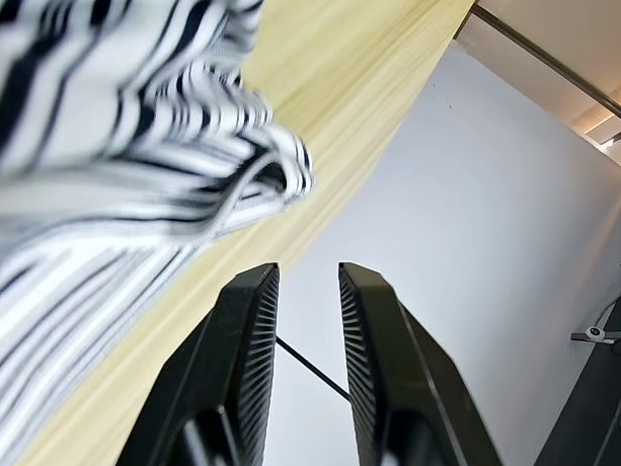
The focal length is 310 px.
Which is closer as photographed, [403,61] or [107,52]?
[107,52]

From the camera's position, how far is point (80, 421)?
0.827 ft

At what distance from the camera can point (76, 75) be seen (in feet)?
0.270

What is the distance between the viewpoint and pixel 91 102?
0.091 metres

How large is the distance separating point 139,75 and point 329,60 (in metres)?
0.144

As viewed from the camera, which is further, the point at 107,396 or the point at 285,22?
the point at 107,396

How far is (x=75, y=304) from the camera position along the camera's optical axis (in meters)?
0.136

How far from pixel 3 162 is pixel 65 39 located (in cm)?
3.5

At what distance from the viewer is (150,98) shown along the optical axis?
106 millimetres

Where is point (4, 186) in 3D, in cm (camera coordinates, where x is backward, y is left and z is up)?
(-8.4, 8.3, 1.2)

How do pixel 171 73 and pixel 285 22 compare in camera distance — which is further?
pixel 285 22

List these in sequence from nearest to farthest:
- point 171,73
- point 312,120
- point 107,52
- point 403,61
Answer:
point 107,52 → point 171,73 → point 312,120 → point 403,61

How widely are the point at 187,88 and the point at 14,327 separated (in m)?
0.111

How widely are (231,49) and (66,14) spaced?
60mm

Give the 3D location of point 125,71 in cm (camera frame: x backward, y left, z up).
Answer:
(-9.3, 5.4, 4.7)

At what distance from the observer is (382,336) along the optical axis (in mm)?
60

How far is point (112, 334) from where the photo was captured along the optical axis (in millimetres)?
182

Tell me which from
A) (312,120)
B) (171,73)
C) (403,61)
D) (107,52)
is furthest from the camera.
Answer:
(403,61)

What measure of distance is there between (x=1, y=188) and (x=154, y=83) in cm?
5.3

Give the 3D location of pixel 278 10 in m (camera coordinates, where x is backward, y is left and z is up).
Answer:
(-0.138, 0.014, 0.095)

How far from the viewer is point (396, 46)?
30.7 centimetres

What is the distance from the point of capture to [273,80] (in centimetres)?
16.8
